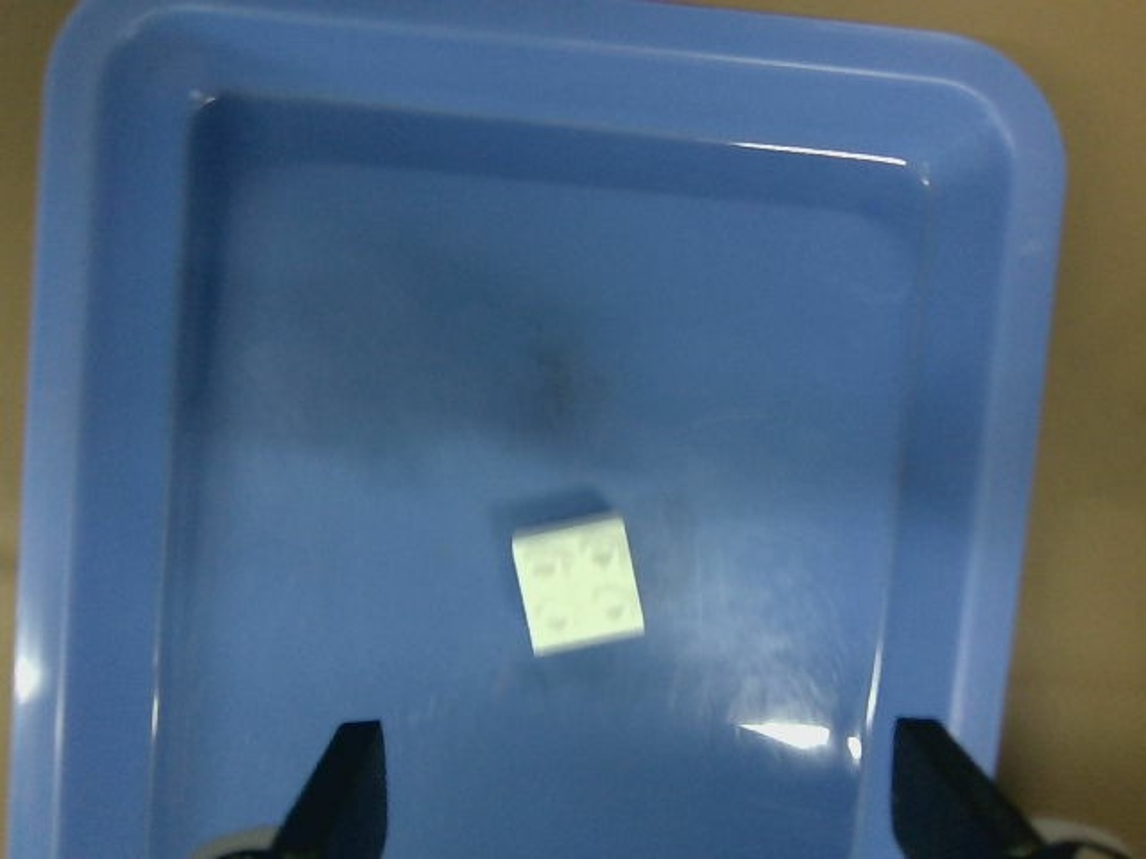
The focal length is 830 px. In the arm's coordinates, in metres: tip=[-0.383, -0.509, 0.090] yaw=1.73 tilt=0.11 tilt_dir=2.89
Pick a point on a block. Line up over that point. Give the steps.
Block: pixel (579, 582)
Spot straight below the gripper: (613, 638)
Offset right in the image ≈ -0.008 m
Offset up in the image ≈ 0.017 m
Image right, in the arm's axes = (cos(yaw), sin(yaw)) = (cos(1.73), sin(1.73)) = (-0.159, 0.987)
Image up, in the arm's axes = (-sin(yaw), cos(yaw)) = (-0.987, -0.159)
Move = offset right × image right + offset up × image up = -0.008 × (-0.159, 0.987) + 0.017 × (-0.987, -0.159) = (-0.016, -0.011) m
Target = tip + move = (-0.383, -0.509) + (-0.016, -0.011) = (-0.399, -0.520) m
Distance to move = √((-0.016)² + (-0.011)²) = 0.019 m
Lined up before the move (within 0.02 m)? 0.019 < 0.02, so yes
